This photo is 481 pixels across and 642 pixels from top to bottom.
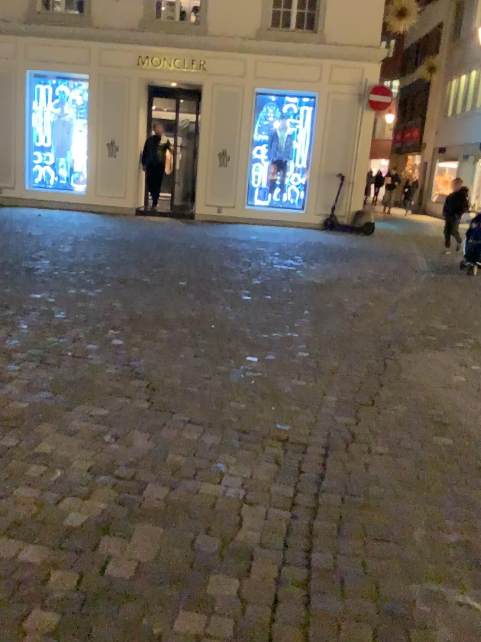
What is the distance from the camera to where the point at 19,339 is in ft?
14.1

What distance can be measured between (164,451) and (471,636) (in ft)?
4.89

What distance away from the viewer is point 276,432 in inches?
129

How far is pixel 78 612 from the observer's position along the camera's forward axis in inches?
74.9

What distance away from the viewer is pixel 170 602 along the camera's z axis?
199 cm

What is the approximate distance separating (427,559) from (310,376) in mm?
1961

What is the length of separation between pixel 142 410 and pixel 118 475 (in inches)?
28.2

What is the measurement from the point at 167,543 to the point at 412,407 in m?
1.97

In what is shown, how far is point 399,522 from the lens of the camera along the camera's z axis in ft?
8.28

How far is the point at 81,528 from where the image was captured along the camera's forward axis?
2.30 metres

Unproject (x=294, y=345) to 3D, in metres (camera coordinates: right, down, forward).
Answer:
(0.40, 0.18, 4.83)

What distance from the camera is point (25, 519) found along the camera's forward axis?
2.32m

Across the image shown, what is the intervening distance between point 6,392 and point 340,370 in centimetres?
211

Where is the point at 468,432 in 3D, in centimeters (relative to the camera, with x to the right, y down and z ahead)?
(120, 59, 347)

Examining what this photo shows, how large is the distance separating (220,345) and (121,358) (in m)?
0.79

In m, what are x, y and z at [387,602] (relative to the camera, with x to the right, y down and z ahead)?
(0.46, 0.87, 2.05)

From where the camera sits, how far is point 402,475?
292 centimetres

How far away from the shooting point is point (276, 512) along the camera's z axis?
253 cm
